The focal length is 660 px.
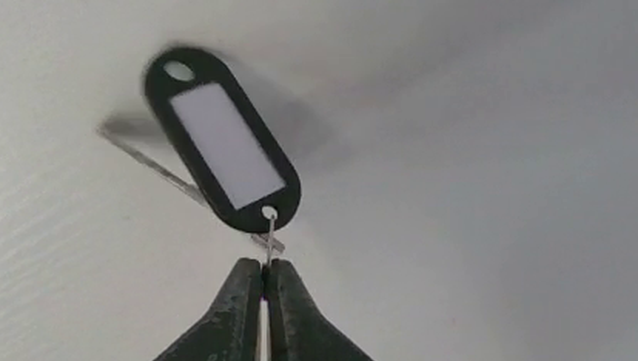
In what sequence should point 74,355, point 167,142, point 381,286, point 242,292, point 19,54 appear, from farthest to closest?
1. point 381,286
2. point 74,355
3. point 167,142
4. point 19,54
5. point 242,292

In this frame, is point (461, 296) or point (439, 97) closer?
point (439, 97)

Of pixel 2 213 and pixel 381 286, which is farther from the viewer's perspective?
pixel 381 286

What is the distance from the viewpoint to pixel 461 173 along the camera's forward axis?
0.198 meters

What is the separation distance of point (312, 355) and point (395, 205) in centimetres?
11.0

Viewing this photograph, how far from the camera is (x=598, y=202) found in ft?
0.723

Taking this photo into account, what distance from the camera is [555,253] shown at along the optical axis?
0.739 ft

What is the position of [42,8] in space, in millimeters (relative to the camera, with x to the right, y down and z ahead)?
(-61, -38, 143)

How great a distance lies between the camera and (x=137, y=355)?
0.194 metres

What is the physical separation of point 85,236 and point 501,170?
0.121m

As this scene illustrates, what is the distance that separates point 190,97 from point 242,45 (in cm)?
1.9

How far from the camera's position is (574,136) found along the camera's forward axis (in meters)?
0.205

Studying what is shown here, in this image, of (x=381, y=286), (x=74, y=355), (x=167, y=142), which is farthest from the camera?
(x=381, y=286)

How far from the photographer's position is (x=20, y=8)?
5.56 inches

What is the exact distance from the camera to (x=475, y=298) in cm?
22.4

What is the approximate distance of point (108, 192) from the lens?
16.7 centimetres

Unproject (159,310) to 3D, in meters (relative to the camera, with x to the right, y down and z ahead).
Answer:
(-0.046, 0.038, 0.189)

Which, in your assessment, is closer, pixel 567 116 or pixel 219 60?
pixel 219 60

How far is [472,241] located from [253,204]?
3.36 inches

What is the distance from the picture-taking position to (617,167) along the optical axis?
0.216 m

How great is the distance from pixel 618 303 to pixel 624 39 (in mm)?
102

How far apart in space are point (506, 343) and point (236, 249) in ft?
0.364

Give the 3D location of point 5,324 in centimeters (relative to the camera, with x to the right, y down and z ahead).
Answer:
(-8.7, 4.0, 17.6)
